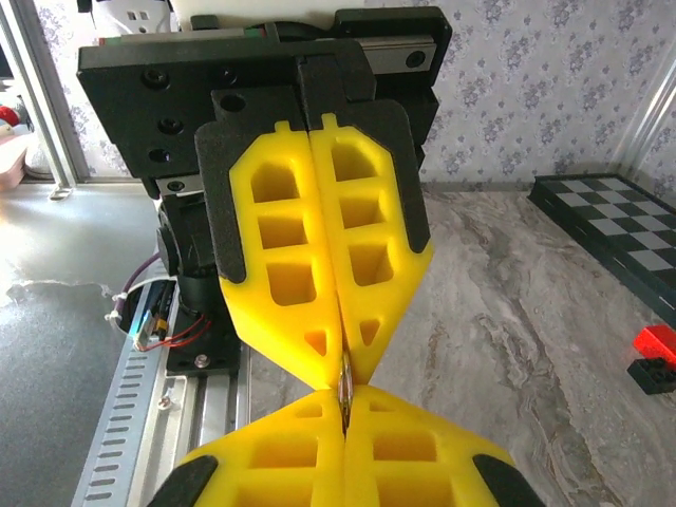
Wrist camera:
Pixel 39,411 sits 0.363 m from the camera.
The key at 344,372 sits 0.093 m from the camera.
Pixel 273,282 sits 0.096 m from the camera.
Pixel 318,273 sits 0.094 m from the camera.
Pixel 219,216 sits 0.092 m from the camera.
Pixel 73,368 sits 0.401 m from the camera.
